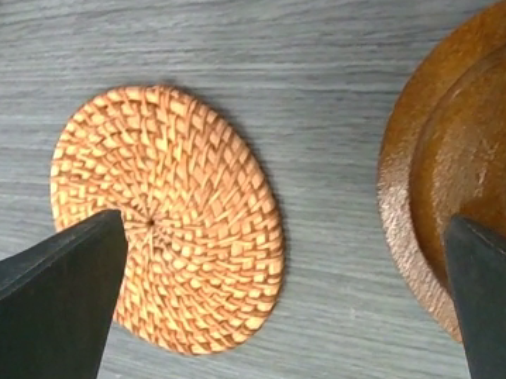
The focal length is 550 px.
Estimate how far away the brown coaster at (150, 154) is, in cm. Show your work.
Actual size ≈ 10.4 cm
Opposite edges: (95, 97), (248, 337)
Size in pixels = √((248 - 95)² + (337 - 97)²) = 285 px
Depth = focal length × actual size / size in pixels = 550 × 10.4 / 285 = 20.1 cm
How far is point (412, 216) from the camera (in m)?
0.154
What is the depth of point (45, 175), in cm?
23.3
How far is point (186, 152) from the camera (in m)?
0.189
